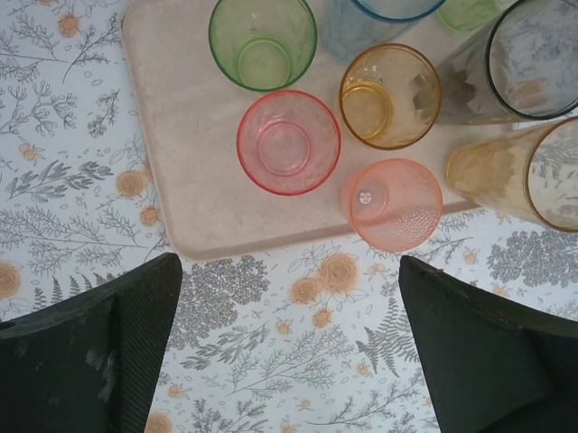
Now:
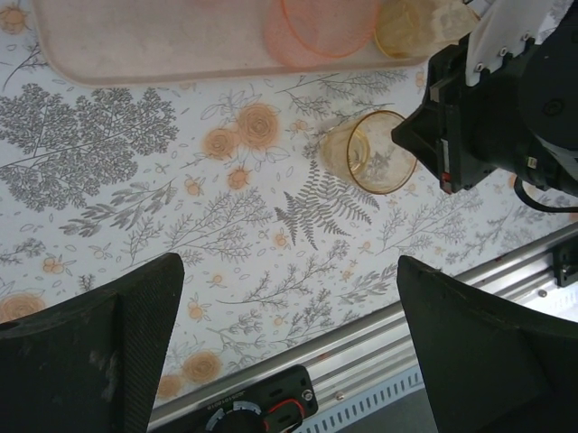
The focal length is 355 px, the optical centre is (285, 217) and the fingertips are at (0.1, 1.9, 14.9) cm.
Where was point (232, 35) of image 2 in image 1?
[312, 202]
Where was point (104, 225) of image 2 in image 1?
[212, 361]
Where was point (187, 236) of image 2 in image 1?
[279, 368]
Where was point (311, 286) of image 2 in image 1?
[393, 410]
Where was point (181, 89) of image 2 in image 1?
[270, 250]
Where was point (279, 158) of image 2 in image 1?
[358, 298]
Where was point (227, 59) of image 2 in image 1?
[309, 221]
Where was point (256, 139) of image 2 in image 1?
[337, 284]
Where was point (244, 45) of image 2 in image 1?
[323, 208]
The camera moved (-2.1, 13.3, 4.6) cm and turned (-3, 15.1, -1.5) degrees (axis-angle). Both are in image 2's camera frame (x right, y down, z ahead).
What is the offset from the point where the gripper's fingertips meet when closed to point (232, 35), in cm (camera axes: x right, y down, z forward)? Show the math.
In image 1: (312, 202)
Lens distortion: small
Corrected for the turn = (312, 202) rotated by (3, -15.1, 1.5) degrees = (218, 182)
Parallax in y = 182 − 35 = 147 px
Pixels from centre = 182 − 217 = -35 px
Depth = (focal length × move down − pixels from centre × move ahead) ÷ parallax = (355 × 13.3 − (-35) × 4.6) ÷ 147 = (4721.5 − (-161)) ÷ 147 = 4882.5 ÷ 147 = 33.2 cm
Right of the camera ≈ -5.0 cm
Down from the camera ≈ -17.2 cm
From the fingertips = (right, down, depth) − fingertips = (-5.0, -17.2, 33.2) − (0.1, 1.9, 14.9) = (-5.1, -19.1, 18.3) cm
If I closed now, would that point be between the fingertips? no
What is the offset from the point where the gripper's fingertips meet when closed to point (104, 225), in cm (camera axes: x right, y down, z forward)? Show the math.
In image 1: (212, 361)
Lens distortion: small
Corrected for the turn = (212, 361) rotated by (3, -15.1, 1.5) degrees = (105, 349)
Parallax in y = 349 − 225 = 124 px
Pixels from centre = 349 − 217 = 132 px
Depth = (focal length × move down − pixels from centre × move ahead) ÷ parallax = (355 × 13.3 − 132 × 4.6) ÷ 124 = (4721.5 − 607.2) ÷ 124 = 4114.3 ÷ 124 = 33.2 cm
Right of the camera ≈ -17.2 cm
Down from the camera ≈ 0.8 cm
From the fingertips = (right, down, depth) − fingertips = (-17.2, 0.8, 33.2) − (0.1, 1.9, 14.9) = (-17.3, -1.1, 18.3) cm
If I closed now, would that point be between the fingertips? no
